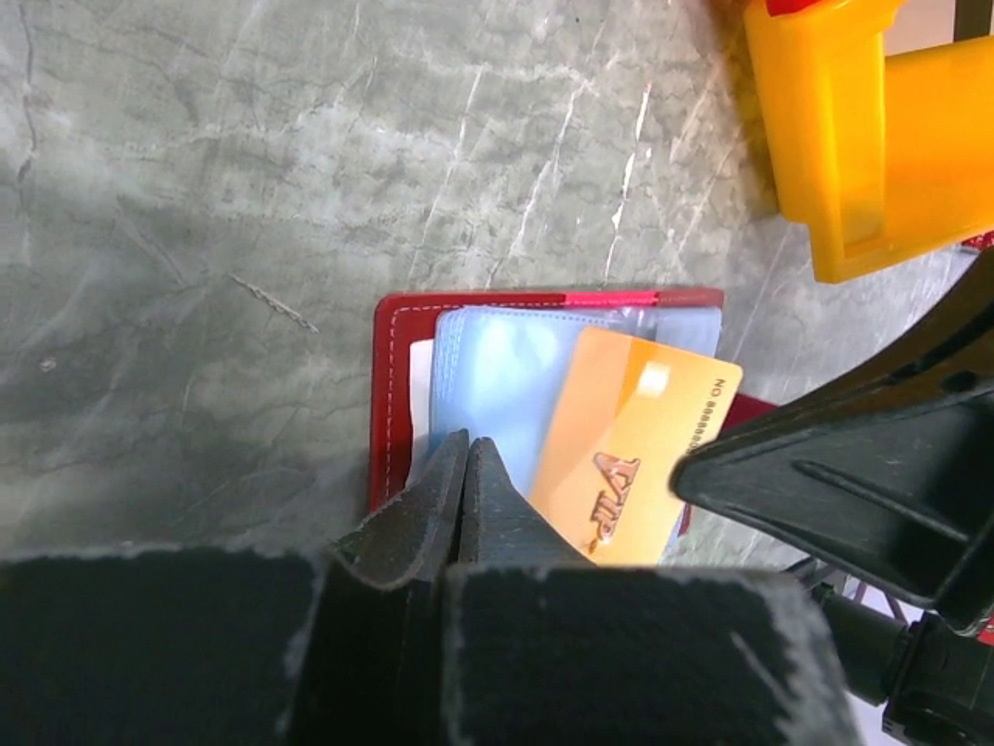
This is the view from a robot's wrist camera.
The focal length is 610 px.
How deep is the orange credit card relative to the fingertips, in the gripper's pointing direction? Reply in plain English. The forward offset of the orange credit card from the gripper's fingertips along the gripper's pointing direction is 2.8cm.
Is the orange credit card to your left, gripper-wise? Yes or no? no
